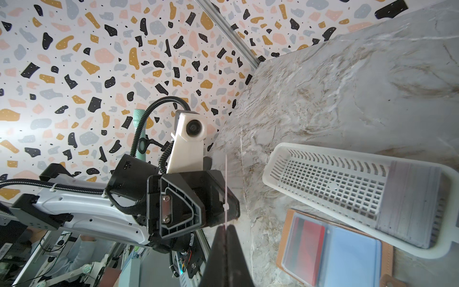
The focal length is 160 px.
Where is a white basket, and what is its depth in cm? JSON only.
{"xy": [333, 179], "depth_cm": 31.2}
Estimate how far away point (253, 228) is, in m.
0.391
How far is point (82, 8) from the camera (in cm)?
56.0
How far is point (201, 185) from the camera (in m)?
0.210
